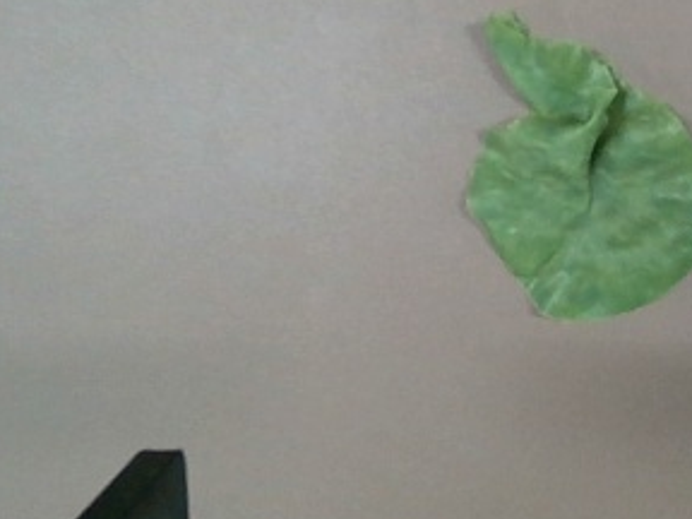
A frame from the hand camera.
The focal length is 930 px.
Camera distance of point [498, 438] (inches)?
17.3 inches
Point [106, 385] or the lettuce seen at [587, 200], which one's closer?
The lettuce seen at [587, 200]
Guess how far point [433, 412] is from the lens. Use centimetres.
44.5 centimetres
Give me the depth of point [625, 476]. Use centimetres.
42.9 centimetres
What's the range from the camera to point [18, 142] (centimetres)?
47.2 centimetres
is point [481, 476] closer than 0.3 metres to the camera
No
